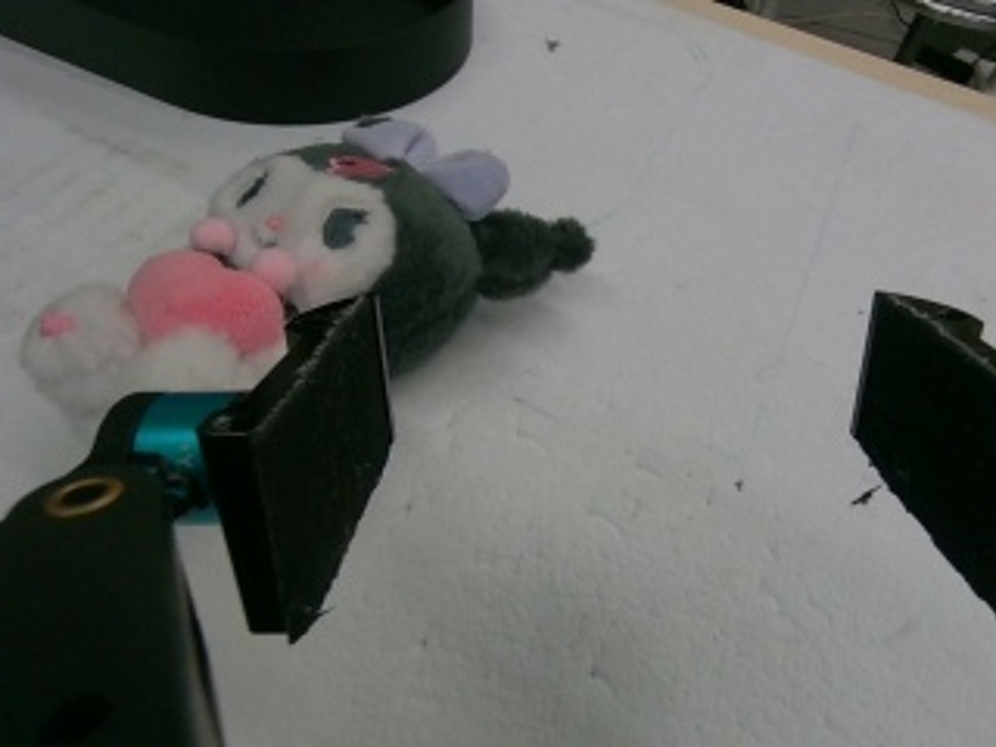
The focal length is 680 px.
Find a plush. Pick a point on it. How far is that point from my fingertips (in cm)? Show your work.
Where the fingertips would meet: pixel (622, 412), depth: about 11.2 cm
Plush: pixel (356, 216), depth: about 15.5 cm
Forward = object depth - fingertip depth = 15.5 - 11.2 = 4.3 cm
Right of the fingertips: about -5.7 cm
Down from the fingertips: about -4.2 cm
Total distance = sqrt(forward^2 + right^2 + down^2) = sqrt(4.3^2 + (-5.7)^2 + (-4.2)^2) = 8.3 cm
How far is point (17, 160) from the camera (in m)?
0.225
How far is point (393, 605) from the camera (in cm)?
15.2
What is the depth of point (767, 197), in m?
0.265
